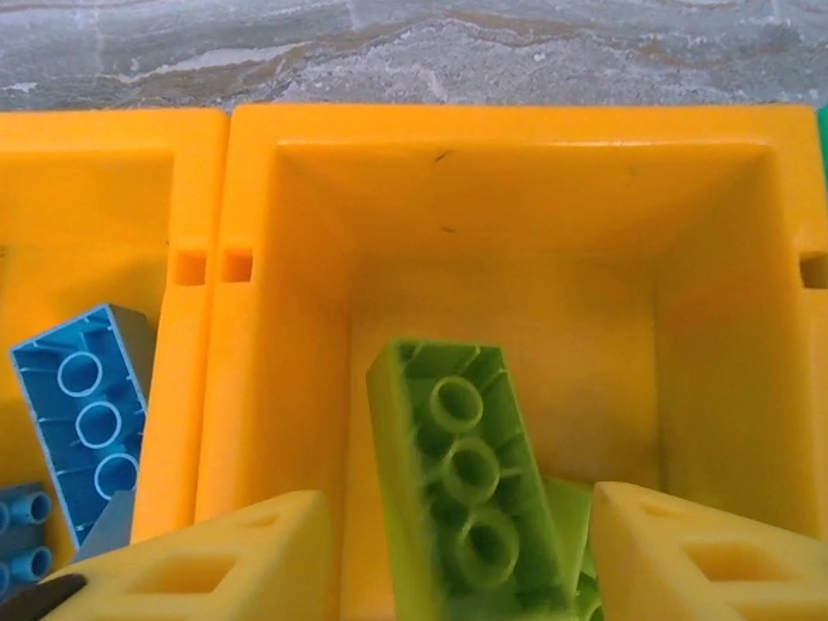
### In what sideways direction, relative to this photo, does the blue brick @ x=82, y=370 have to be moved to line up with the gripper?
Right.

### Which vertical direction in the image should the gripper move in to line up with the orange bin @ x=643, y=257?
Up.

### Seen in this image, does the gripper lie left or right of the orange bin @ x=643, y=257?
Left.

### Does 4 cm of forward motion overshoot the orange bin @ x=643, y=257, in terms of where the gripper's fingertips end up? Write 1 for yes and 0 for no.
0

